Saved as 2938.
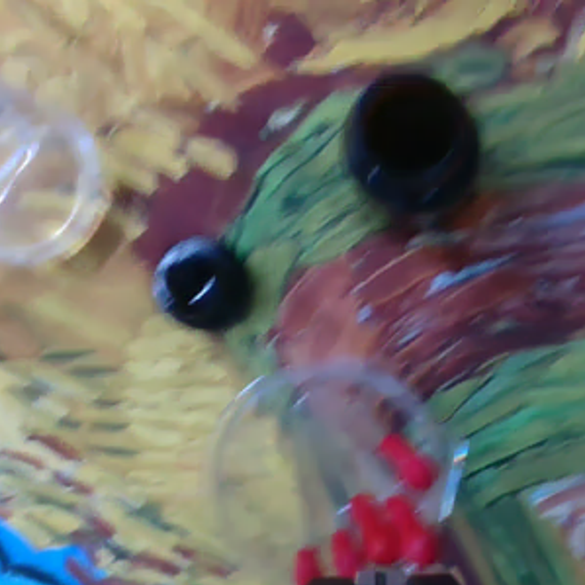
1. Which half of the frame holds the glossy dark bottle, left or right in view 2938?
right
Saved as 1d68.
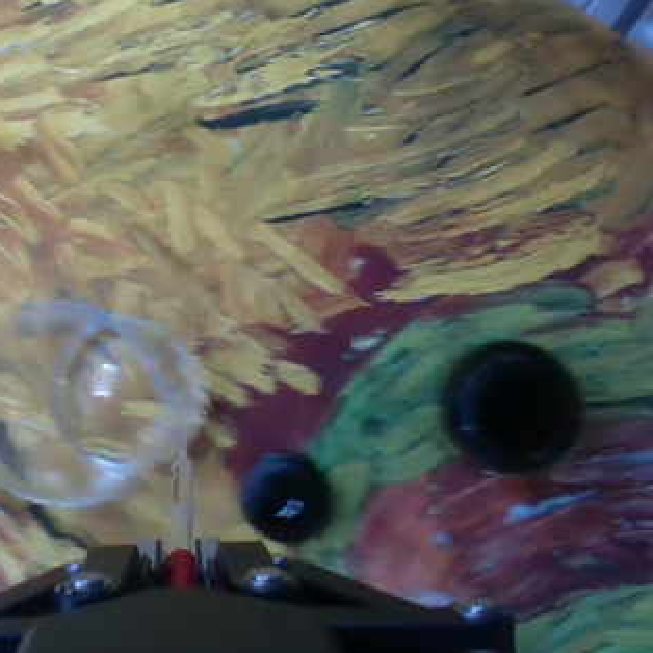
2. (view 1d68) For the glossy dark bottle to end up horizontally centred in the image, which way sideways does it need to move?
left
